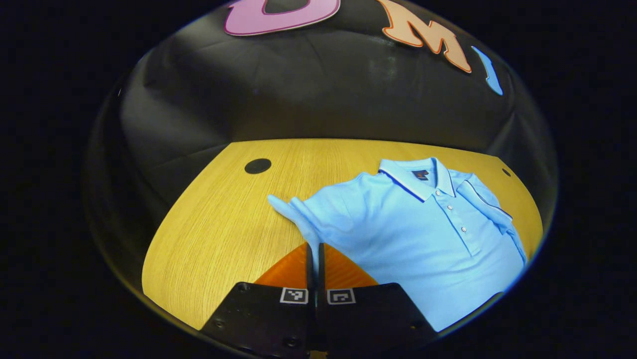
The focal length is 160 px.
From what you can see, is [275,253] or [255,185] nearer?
[275,253]

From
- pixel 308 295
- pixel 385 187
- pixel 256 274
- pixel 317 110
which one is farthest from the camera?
pixel 317 110

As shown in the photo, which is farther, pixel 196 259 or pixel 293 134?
pixel 293 134

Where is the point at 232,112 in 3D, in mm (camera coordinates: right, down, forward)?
(-212, -200, 317)

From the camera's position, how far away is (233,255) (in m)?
0.148

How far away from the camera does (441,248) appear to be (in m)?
0.142

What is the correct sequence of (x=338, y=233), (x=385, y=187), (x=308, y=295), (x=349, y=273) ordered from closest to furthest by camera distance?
(x=308, y=295) → (x=349, y=273) → (x=338, y=233) → (x=385, y=187)

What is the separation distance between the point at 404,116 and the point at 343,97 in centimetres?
16.5

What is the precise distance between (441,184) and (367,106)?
0.250 meters

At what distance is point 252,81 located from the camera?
26.3 centimetres

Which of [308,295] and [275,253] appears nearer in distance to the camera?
[308,295]

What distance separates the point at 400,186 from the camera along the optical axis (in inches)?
9.56

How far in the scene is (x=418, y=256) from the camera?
0.462ft

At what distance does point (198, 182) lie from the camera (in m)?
0.257

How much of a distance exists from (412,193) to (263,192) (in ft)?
0.784

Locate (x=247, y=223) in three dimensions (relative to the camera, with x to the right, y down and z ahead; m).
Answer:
(-0.093, 0.059, 0.188)

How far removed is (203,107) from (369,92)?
416 mm

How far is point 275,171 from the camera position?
278mm

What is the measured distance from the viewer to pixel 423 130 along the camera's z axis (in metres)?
0.350

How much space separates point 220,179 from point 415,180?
1.189 ft

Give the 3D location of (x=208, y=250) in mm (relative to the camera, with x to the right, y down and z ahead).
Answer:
(-138, 95, 148)

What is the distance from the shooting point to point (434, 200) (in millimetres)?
213

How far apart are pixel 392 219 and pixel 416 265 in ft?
0.258
